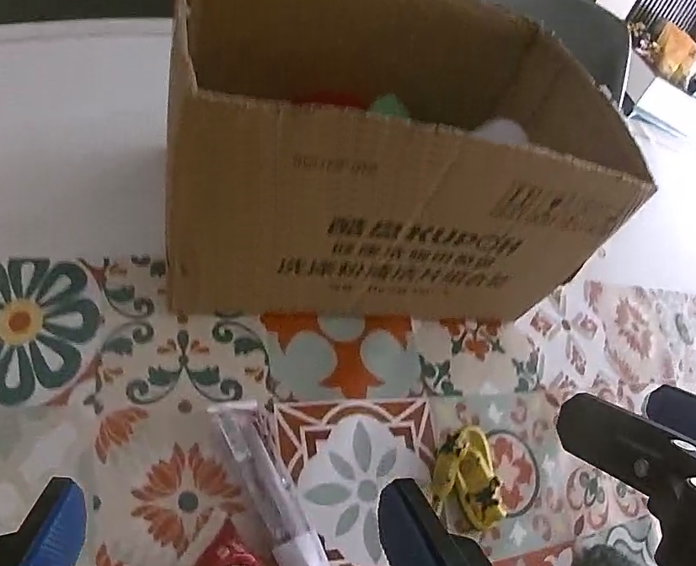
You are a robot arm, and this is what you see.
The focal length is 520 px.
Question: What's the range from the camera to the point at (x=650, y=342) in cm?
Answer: 40 centimeters

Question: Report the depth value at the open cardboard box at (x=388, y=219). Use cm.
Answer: 23 centimeters

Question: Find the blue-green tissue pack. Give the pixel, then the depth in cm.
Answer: not in frame

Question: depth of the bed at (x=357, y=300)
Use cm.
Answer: no bed visible

